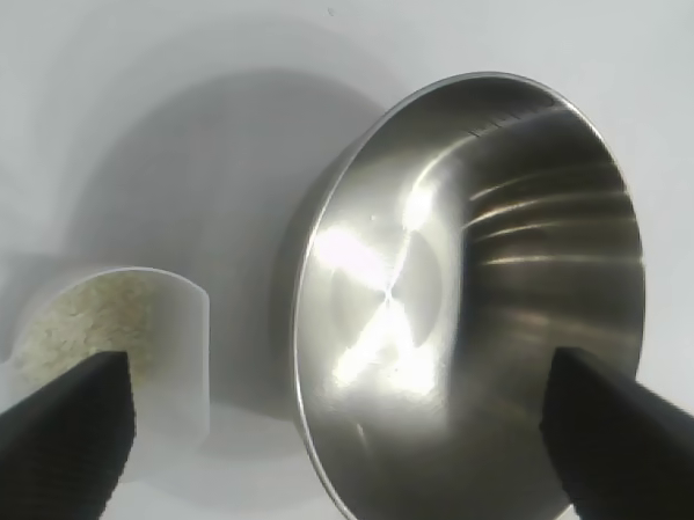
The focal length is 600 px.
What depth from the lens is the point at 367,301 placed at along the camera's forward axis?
344 millimetres

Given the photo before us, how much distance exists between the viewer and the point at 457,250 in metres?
0.36

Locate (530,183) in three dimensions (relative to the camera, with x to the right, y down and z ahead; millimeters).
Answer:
(98, -41, 321)

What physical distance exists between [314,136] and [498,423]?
0.19 metres

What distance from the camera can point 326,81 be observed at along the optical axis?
0.33 meters

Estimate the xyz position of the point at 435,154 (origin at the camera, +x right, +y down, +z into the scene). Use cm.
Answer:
(4.8, -5.8, 32.8)

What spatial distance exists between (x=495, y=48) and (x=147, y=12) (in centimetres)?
22.8

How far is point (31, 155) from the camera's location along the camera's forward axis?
0.26 m

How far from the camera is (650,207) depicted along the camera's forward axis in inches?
19.27

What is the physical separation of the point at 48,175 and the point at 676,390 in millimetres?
513

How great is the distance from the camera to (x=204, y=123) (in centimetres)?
29.8

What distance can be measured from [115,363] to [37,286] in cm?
17.3

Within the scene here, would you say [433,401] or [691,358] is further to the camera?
[691,358]

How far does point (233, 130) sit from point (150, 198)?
0.182 ft

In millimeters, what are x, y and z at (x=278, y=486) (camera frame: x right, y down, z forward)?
(-38, 125, 333)

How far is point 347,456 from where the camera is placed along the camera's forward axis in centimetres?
30.7

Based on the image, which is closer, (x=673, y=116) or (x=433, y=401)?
(x=433, y=401)

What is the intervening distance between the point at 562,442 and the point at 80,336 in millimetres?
221

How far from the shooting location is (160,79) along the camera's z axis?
0.28m

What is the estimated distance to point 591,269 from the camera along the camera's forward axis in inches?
12.63

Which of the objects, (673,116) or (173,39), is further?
(673,116)
